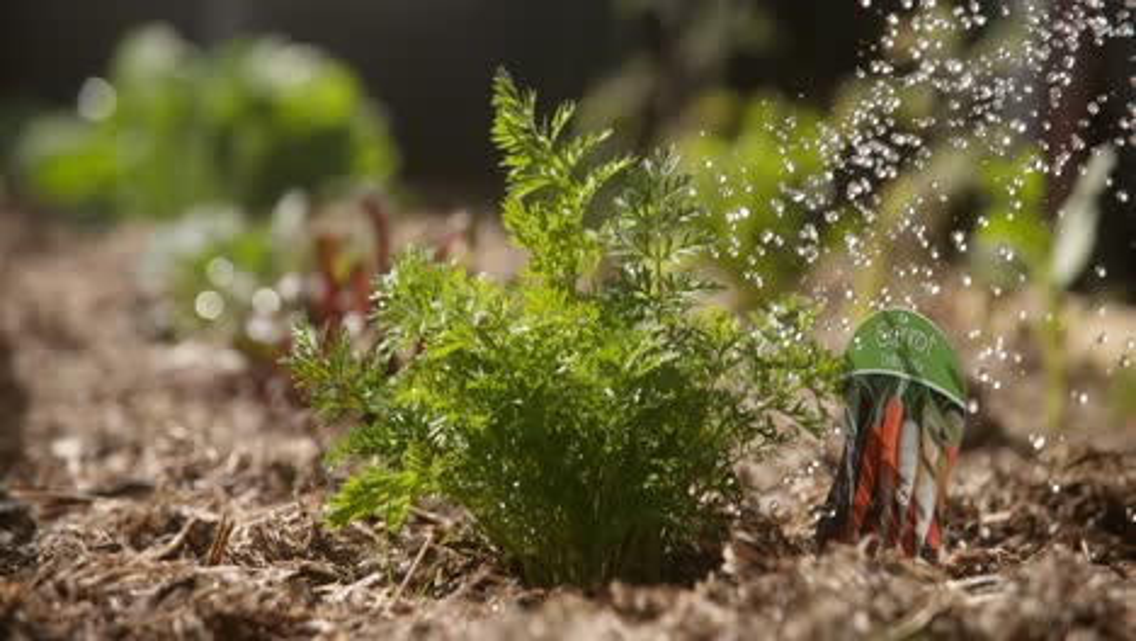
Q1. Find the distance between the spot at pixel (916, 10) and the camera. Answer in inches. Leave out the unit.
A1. 42.7

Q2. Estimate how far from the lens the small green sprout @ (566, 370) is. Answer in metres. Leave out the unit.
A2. 1.000

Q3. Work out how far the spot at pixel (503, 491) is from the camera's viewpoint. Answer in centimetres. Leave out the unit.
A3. 101.6

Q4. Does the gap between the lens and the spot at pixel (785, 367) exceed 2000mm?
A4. no

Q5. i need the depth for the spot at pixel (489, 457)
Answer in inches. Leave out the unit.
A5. 39.9

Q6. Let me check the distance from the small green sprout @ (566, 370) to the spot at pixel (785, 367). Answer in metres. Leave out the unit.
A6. 0.105

